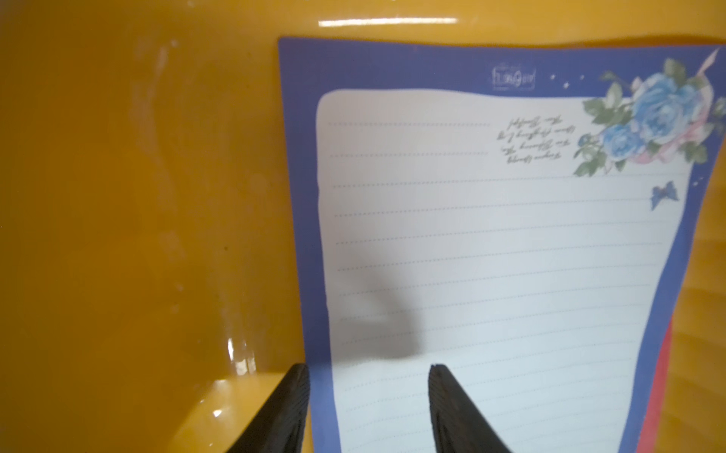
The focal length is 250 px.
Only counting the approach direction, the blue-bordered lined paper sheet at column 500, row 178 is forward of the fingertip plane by 2.9cm.
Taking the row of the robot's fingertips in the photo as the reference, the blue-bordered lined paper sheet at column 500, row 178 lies above it.
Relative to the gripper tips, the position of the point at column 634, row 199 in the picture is higher.
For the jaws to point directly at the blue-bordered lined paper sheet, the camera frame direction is up.
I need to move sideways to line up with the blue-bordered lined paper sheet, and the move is 4.9cm right.
